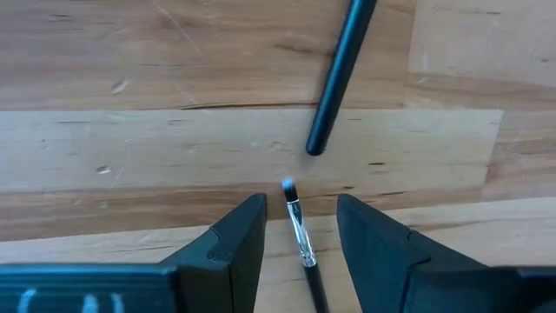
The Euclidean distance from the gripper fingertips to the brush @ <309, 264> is 24 mm.
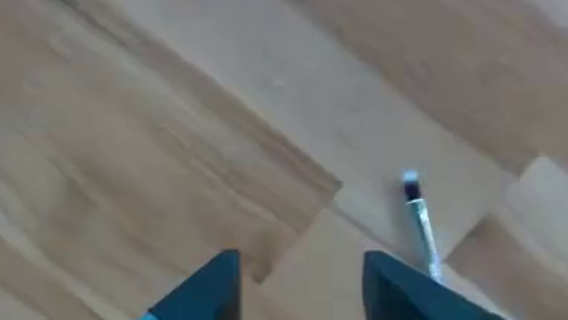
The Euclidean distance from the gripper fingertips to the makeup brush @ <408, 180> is 56 mm.
